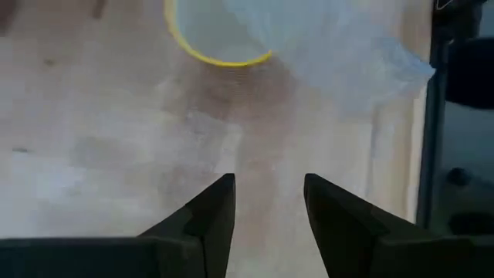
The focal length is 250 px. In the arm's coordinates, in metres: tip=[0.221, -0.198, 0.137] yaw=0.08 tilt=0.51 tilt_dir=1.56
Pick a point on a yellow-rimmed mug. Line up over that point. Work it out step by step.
Yellow-rimmed mug: pixel (212, 35)
Spot straight below the gripper: (252, 183)
Gap right in the picture ~ -0.042 m
Gap up in the picture ~ 0.159 m
Picture right, in the arm's axes = (cos(yaw), sin(yaw)) = (cos(0.08), sin(0.08)) = (0.997, 0.080)
Picture up, in the arm's axes = (-sin(yaw), cos(yaw)) = (-0.080, 0.997)
Move = gap right * picture right + gap up * picture up = -0.042 * (0.997, 0.080) + 0.159 * (-0.080, 0.997) = (-0.055, 0.155) m
Goal = tip + move = (0.221, -0.198) + (-0.055, 0.155) = (0.166, -0.043) m
Distance to move = sqrt((-0.055)**2 + 0.155**2) = 0.164 m
Lined up already (within 0.02 m)? 0.164 >= 0.02, so no
